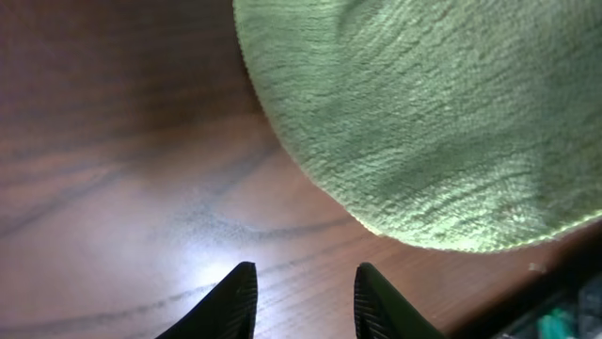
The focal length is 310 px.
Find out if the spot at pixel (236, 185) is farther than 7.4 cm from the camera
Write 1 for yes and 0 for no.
1
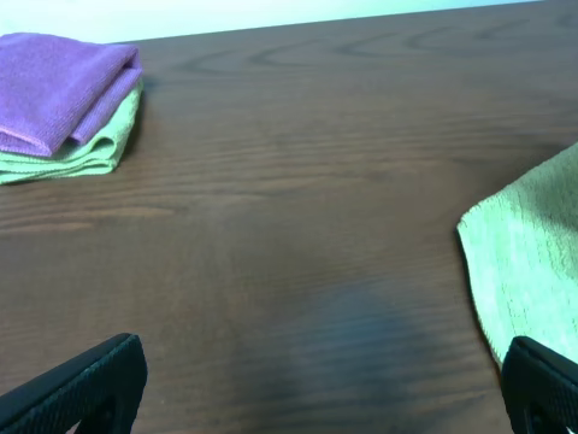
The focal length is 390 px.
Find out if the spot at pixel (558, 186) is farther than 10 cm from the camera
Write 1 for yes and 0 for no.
1
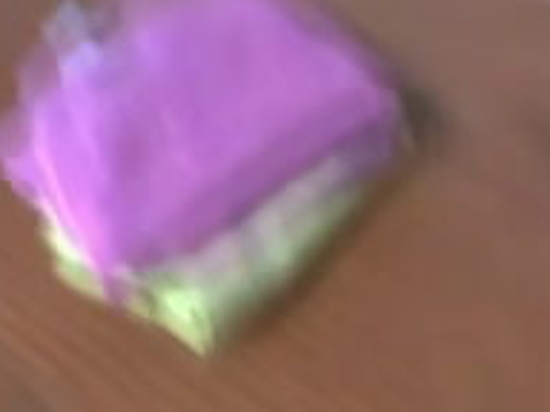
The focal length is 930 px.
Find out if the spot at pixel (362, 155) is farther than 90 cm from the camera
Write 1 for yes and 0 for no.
0
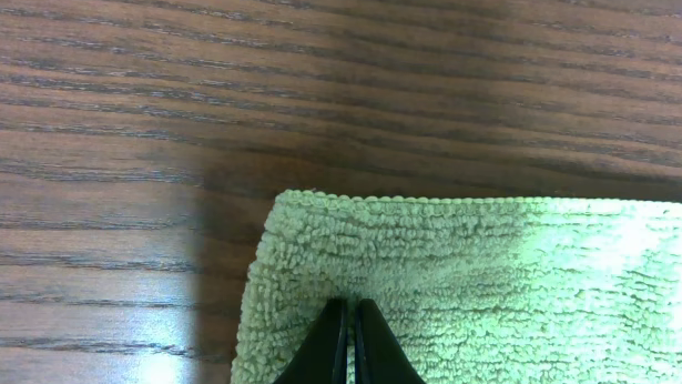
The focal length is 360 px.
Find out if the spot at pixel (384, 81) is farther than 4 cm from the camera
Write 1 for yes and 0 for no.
1
